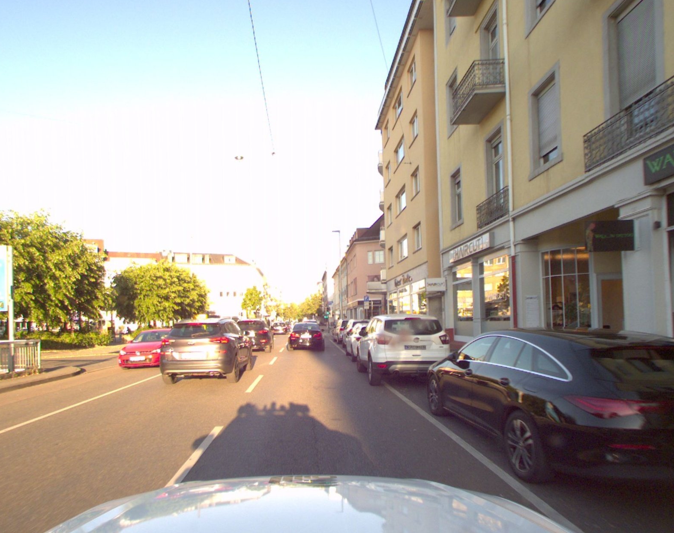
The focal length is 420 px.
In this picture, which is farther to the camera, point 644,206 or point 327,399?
point 644,206

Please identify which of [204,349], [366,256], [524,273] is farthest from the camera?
[366,256]

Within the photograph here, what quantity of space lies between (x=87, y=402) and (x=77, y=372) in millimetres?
6907

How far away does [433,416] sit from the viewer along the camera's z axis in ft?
20.8

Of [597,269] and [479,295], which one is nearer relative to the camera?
[597,269]

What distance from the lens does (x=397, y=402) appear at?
7.55 metres

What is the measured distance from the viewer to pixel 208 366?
9.31 meters

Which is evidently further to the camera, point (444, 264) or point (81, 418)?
point (444, 264)

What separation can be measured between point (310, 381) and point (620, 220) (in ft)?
24.1

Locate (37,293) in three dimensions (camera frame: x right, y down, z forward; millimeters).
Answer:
(-16872, 1479, 21802)

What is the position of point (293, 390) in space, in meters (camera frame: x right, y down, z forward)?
(-0.98, 2.72, 8.90)

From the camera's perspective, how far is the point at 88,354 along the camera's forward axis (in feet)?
67.8

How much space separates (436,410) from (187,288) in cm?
3643

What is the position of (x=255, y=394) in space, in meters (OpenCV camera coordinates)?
(-1.75, 2.66, 8.38)

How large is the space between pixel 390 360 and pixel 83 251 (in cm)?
2404

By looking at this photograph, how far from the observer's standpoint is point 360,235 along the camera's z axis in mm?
56263

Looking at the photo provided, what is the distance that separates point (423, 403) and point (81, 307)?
2629cm

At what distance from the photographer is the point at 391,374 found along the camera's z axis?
9610 mm

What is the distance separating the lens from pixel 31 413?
22.1 ft

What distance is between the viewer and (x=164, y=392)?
8625 mm

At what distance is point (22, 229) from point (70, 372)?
14.7 metres

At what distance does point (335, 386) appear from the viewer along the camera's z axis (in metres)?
9.53

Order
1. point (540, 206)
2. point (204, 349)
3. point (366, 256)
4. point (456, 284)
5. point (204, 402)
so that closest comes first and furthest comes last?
point (204, 402) → point (204, 349) → point (540, 206) → point (456, 284) → point (366, 256)
